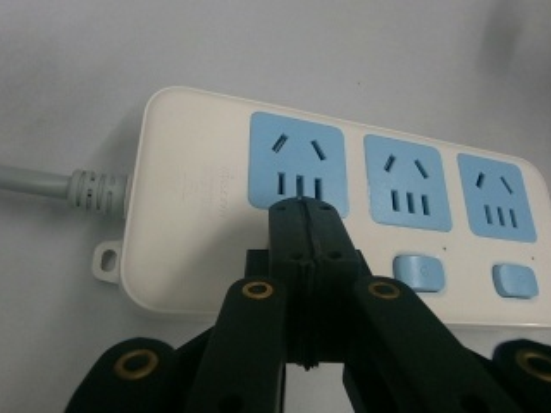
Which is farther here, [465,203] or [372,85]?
[372,85]

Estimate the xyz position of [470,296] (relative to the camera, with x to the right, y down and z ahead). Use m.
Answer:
(0.067, 0.031, 0.129)

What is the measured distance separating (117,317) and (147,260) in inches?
1.26

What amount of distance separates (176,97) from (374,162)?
72mm

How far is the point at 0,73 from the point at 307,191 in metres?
0.119

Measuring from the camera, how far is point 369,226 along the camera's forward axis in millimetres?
125

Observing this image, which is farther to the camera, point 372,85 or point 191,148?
point 372,85

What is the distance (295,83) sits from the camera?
0.174 m

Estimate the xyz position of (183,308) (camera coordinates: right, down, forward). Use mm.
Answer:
(-25, 27, 99)

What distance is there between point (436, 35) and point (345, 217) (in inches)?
6.24

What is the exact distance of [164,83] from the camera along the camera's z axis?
0.500 ft

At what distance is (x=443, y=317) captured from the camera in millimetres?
124

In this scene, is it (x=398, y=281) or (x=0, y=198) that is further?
(x=0, y=198)

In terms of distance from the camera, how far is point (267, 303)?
0.223ft

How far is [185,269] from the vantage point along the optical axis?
0.336 ft

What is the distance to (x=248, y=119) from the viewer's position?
12.4 cm

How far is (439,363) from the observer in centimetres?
5.5

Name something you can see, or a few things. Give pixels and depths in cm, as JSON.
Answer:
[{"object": "power strip", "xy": [193, 198], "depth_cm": 11.0}]
